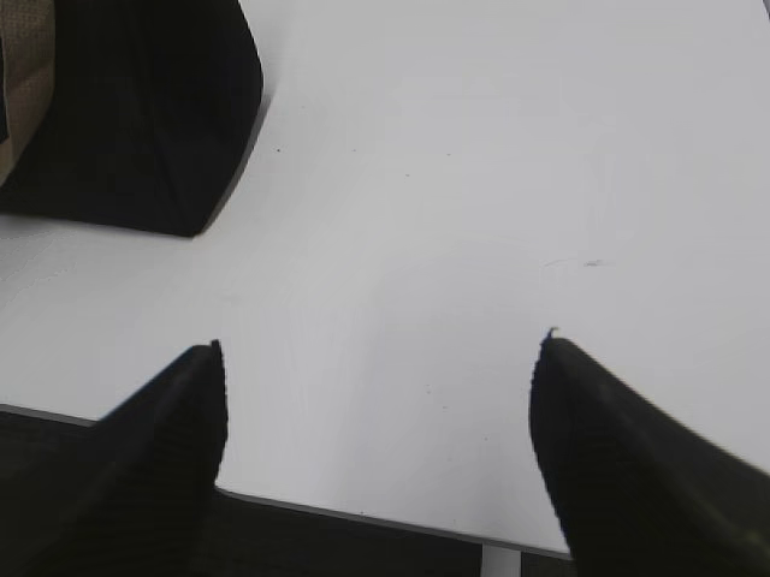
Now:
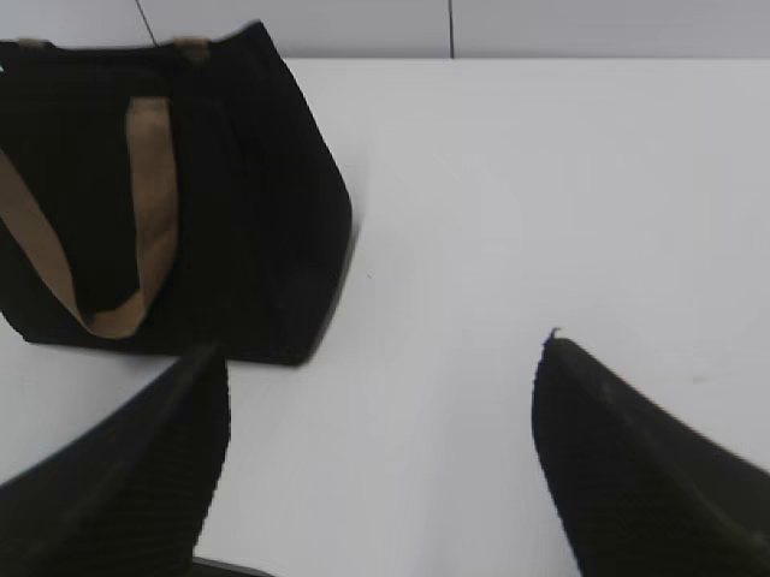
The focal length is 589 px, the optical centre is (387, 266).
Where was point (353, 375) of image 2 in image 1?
[250, 253]
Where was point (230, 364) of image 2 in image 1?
[110, 231]
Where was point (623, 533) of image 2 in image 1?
on the gripper
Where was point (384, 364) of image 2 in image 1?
[285, 244]
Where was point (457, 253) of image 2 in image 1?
[376, 135]
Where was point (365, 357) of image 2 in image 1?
[265, 235]
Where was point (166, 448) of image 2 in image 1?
on the gripper
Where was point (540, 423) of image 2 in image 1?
on the gripper
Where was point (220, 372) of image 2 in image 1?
on the gripper
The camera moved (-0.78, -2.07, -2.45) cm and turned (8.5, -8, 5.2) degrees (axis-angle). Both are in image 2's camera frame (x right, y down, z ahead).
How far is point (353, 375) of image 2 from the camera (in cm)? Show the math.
In image 1: (250, 253)
Lens distortion: small
With the camera's turn undone = (250, 253) rotated by (-8.5, 8, -5.2) degrees = (337, 349)
Parallax in y = 349 - 375 = -26 px
Pixels from centre = 349 - 266 = 83 px
Depth = (focal length * move down - pixels from centre * move ahead) / parallax = (589 * (-2.07) - 83 * (-2.45)) / (-26) = (-1219.23 - (-203.35)) / (-26) = -1015.88 / (-26) = 39.1 cm
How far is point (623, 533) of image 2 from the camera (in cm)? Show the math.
In image 1: it moves with the camera, so can't triangulate
Estimated depth: about 8.4 cm
